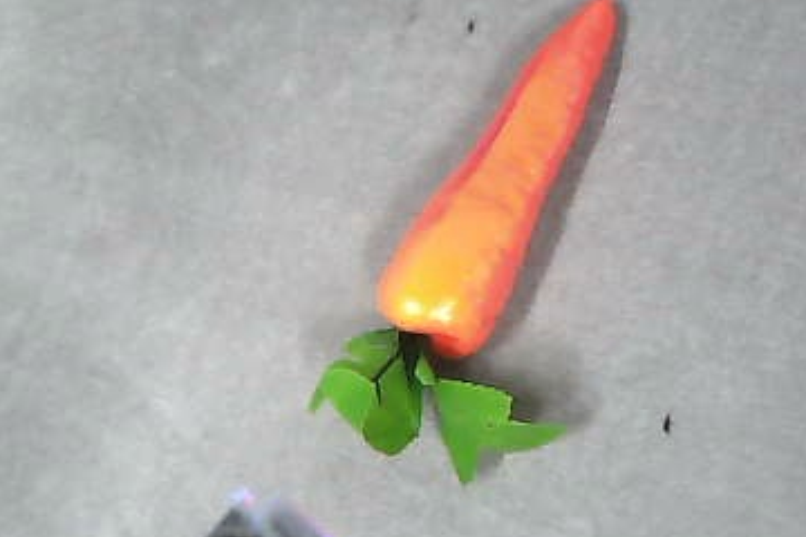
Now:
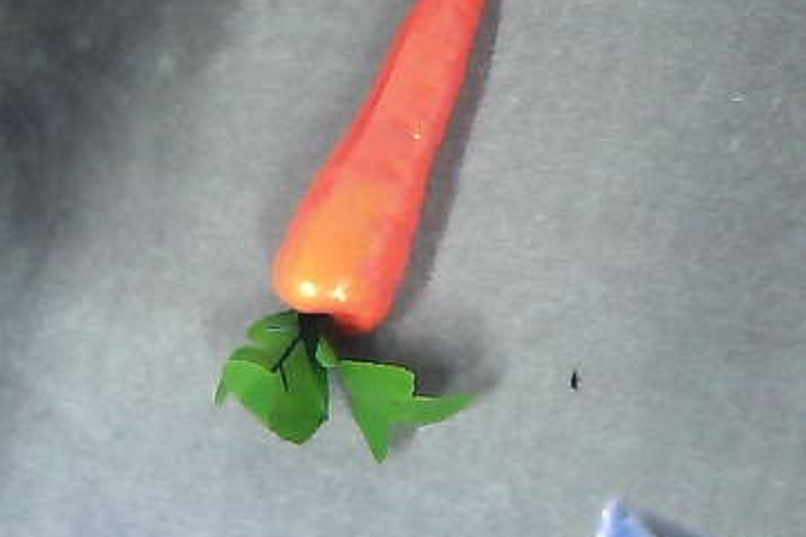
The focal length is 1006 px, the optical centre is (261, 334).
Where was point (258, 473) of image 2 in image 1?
[342, 485]
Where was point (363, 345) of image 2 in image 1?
[459, 369]
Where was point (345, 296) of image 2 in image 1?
[449, 317]
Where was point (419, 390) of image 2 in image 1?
[514, 414]
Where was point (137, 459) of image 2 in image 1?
[224, 460]
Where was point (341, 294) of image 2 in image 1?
[445, 314]
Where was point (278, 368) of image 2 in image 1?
[375, 381]
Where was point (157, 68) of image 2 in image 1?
[281, 90]
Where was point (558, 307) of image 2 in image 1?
[656, 351]
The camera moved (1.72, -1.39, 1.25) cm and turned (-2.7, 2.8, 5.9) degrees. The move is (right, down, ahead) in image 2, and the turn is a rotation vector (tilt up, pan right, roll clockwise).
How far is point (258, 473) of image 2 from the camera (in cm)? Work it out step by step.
Match in image 1: (342, 485)
Lens distortion: small
Without the rotation = (342, 485) rotated by (2.7, -2.8, -5.9) degrees = (305, 430)
Shift in x = 305 - 258 = 47 px
Pixels from centre = 305 - 261 = 44 px
Depth = (focal length * move right - pixels from centre * move ahead) / shift = (1006 * 1.72 - 44 * 1.25) / 47 = (1730.32 - 55) / 47 = 1675.32 / 47 = 35.6 cm
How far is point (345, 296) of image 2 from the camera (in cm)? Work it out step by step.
Match in image 1: (449, 317)
Lens distortion: small
Without the rotation = (449, 317) rotated by (2.7, -2.8, -5.9) degrees = (394, 253)
Shift in x = 394 - 345 = 49 px
Pixels from centre = 394 - 261 = 133 px
Depth = (focal length * move right - pixels from centre * move ahead) / shift = (1006 * 1.72 - 133 * 1.25) / 49 = (1730.32 - 166.25) / 49 = 1564.07 / 49 = 31.9 cm
